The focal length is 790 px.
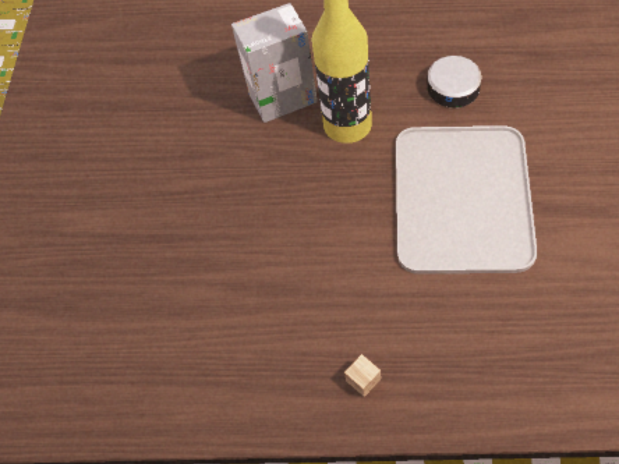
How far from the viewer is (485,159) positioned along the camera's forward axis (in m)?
1.175

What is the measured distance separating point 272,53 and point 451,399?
544 mm

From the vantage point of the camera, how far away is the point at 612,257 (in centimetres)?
107.4

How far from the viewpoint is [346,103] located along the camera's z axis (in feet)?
3.735

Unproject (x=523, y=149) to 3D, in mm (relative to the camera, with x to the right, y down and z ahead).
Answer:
(324, -125, 1168)

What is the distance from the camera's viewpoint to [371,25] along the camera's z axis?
1339mm

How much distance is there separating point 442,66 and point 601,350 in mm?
509

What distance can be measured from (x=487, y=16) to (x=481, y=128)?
0.820 ft

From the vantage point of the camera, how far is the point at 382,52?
130.7 centimetres

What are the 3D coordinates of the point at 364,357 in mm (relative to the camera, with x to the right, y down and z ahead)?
(71, 161, 1005)

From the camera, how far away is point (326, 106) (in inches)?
45.71

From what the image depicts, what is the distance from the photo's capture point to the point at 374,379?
0.998 meters

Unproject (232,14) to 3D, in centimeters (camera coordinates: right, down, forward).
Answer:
(-13.1, -37.5, 138.1)

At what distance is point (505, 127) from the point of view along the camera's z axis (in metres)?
1.192

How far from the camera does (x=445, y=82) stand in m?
1.217

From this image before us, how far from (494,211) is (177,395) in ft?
1.669
